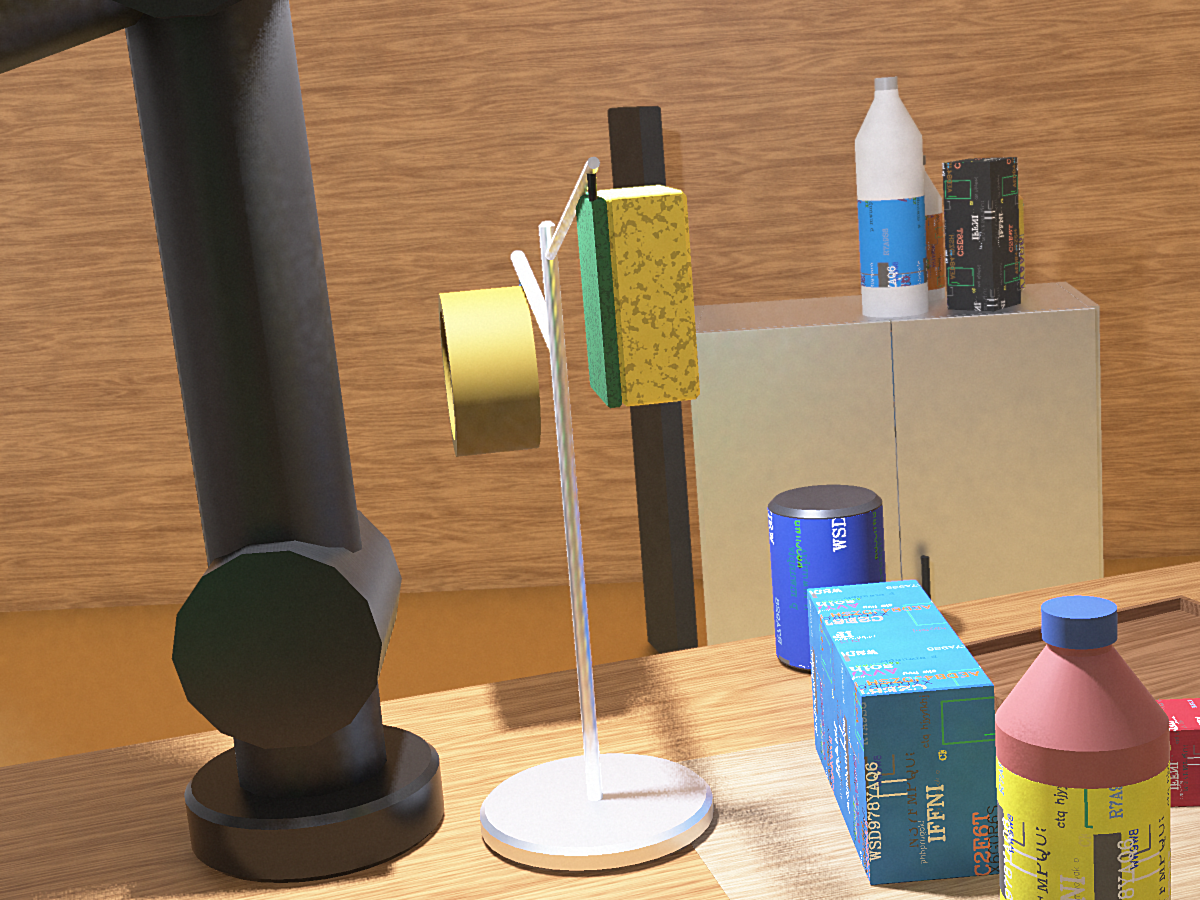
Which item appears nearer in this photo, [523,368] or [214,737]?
[523,368]

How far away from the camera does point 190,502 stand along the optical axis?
148.10 inches

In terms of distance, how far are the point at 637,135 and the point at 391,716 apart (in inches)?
78.20

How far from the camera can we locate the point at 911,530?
89.65 inches

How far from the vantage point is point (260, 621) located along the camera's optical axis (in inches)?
33.03

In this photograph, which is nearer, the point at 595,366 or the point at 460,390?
the point at 595,366

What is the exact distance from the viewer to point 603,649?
3.283 metres

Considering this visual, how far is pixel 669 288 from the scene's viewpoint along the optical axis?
685mm

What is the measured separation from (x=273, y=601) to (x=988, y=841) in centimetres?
36.5

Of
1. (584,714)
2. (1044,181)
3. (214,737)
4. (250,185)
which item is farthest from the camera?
(1044,181)

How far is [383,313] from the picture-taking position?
11.894ft

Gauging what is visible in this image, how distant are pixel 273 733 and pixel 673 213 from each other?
35.1cm

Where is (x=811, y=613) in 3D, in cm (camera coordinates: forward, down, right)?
(94.1, 9.1, 11.8)

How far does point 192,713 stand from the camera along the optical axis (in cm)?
311.4

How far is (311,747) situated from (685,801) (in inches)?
7.72

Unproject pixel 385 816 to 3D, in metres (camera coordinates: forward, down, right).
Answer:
(0.867, 0.188, -0.110)

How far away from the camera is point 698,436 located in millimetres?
2291
